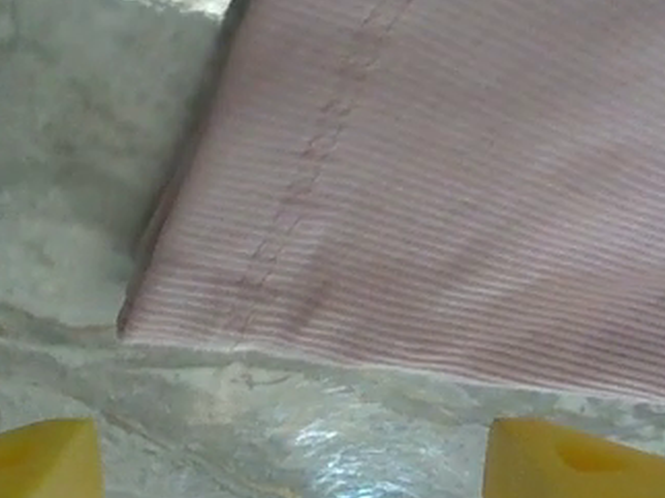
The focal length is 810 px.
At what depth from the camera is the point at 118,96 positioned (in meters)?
0.099

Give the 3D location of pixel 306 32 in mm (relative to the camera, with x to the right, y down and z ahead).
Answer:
(-3, -26, 97)

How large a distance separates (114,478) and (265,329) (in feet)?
0.178

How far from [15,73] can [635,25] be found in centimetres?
7.9

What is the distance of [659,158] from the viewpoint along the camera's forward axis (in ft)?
0.404

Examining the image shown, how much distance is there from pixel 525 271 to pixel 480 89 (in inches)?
1.59

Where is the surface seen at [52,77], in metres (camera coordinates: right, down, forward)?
(-0.034, -0.021, 0.095)

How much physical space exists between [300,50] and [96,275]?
0.158ft

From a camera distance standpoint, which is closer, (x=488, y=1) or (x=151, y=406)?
(x=488, y=1)

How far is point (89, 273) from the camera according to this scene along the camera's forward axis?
0.121 m

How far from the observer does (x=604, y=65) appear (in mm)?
109

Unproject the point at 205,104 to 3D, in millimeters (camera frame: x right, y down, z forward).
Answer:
(-16, -18, 102)

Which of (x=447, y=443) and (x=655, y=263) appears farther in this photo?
(x=447, y=443)

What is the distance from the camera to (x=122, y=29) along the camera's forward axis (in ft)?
0.302

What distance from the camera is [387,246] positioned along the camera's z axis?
0.127 metres

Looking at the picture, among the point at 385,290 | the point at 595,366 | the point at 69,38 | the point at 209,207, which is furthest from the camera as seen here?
the point at 595,366

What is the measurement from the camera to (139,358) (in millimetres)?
137

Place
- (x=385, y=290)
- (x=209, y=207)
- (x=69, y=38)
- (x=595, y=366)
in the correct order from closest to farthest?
(x=69, y=38) → (x=209, y=207) → (x=385, y=290) → (x=595, y=366)

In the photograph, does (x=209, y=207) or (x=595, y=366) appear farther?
(x=595, y=366)

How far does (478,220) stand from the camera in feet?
0.415

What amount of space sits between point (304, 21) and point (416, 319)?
2.48 inches

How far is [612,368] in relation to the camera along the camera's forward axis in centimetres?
16.1

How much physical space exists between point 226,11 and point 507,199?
54mm
